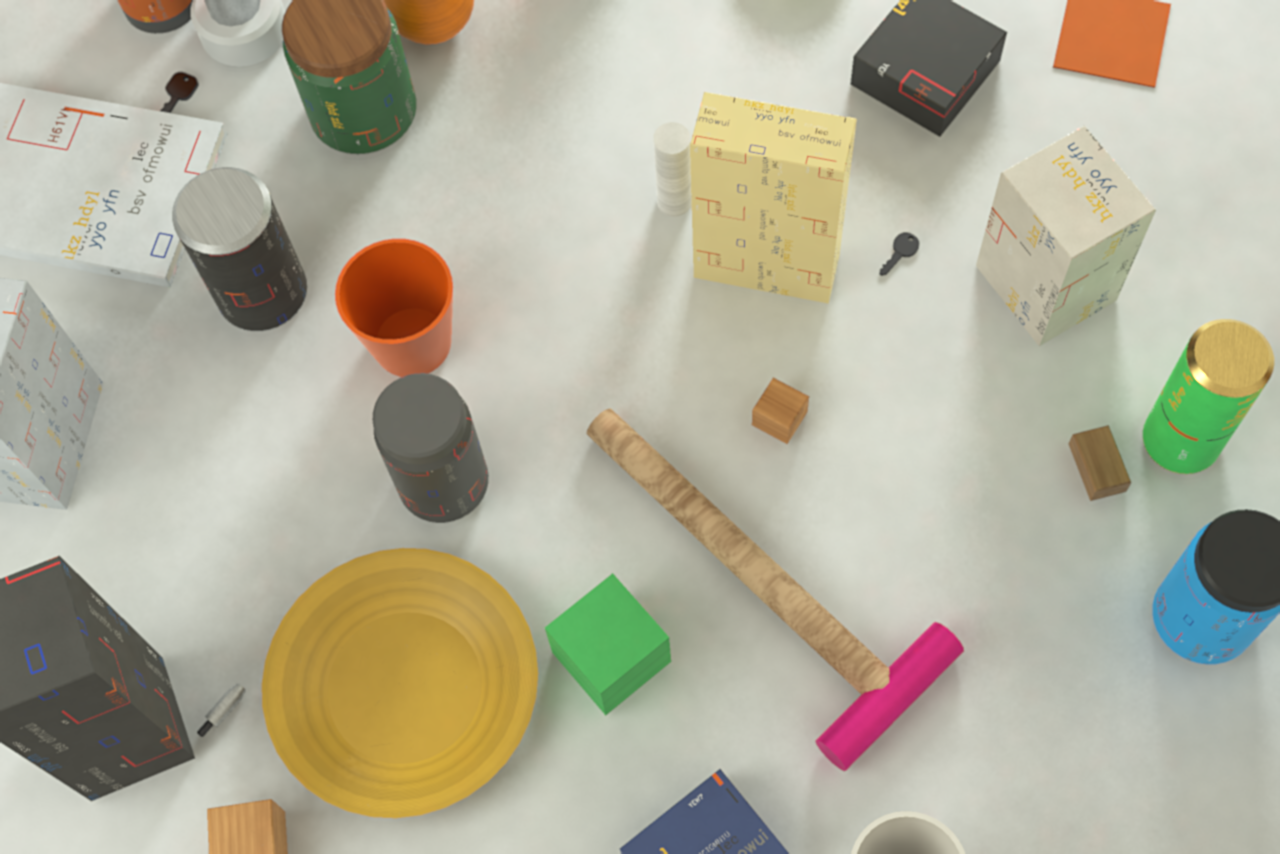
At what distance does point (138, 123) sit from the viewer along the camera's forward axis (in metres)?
1.34

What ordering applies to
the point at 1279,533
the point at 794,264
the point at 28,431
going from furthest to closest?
the point at 794,264
the point at 28,431
the point at 1279,533

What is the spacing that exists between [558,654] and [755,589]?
5.30 inches

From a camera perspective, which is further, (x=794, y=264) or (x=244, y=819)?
(x=794, y=264)

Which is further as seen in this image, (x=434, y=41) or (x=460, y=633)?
(x=434, y=41)

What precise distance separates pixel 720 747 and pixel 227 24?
0.65 meters

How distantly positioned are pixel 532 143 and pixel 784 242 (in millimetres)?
235

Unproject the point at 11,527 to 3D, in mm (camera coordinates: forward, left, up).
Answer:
(1234, 430, -69)

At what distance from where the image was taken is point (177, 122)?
1342 millimetres

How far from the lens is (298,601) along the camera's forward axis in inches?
46.43

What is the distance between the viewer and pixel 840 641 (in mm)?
1152

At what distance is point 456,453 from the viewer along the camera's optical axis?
1.14 m

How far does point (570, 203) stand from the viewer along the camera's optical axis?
4.322 feet

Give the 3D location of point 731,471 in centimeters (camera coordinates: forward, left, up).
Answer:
(122.8, -6.2, -3.0)

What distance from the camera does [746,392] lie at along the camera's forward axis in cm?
125.1

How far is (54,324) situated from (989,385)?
62.9 centimetres

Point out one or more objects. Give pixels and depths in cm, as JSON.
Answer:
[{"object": "block", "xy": [780, 410], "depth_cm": 121.4}, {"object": "can", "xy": [1207, 395], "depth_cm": 110.3}]

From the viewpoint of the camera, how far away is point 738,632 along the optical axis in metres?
1.18
